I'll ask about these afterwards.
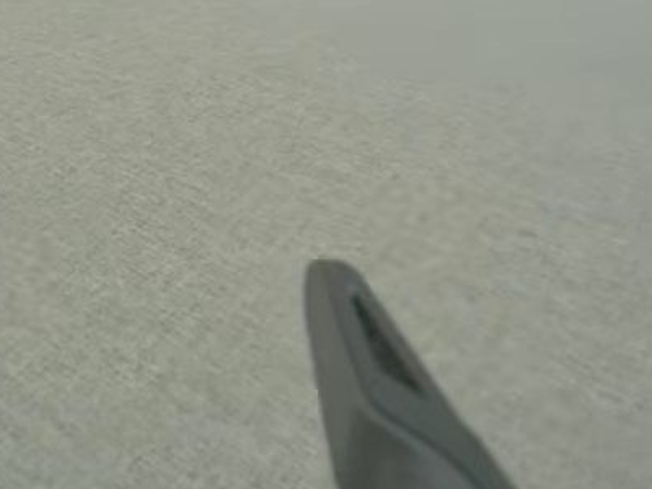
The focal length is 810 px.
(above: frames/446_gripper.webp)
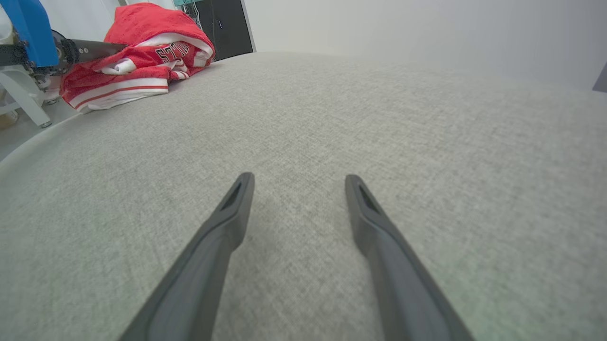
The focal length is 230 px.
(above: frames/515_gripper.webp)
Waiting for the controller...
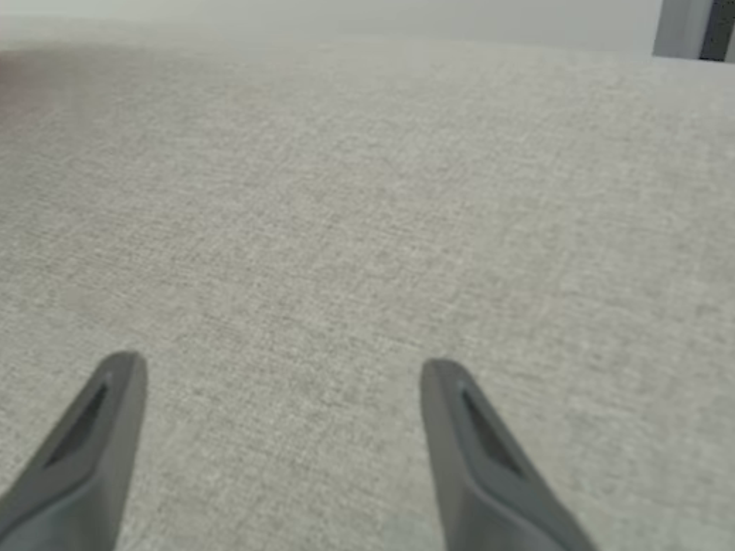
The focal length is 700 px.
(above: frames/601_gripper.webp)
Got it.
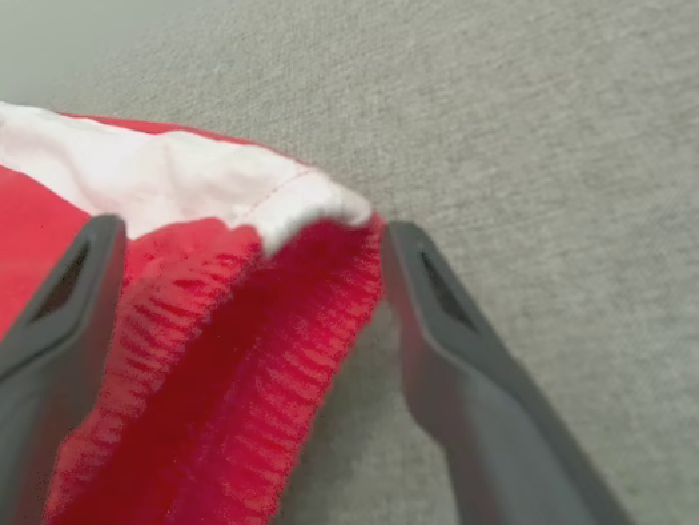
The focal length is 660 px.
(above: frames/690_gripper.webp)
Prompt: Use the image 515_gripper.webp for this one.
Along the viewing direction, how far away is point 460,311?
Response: 6.5 cm

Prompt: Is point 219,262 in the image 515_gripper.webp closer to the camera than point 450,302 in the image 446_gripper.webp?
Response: yes

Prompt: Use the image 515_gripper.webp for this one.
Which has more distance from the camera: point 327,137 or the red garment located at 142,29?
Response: the red garment located at 142,29

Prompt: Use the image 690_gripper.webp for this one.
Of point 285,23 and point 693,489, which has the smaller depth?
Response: point 693,489

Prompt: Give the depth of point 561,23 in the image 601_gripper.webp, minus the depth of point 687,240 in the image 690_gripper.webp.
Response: 47.5 cm

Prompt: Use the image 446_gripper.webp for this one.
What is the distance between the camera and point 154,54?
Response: 34.2 cm

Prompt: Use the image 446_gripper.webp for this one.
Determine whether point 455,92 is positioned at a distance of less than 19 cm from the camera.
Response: no

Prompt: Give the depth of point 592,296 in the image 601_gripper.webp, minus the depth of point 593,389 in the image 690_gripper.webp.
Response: 5.9 cm

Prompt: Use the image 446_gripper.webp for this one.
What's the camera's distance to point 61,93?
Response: 30.6 cm

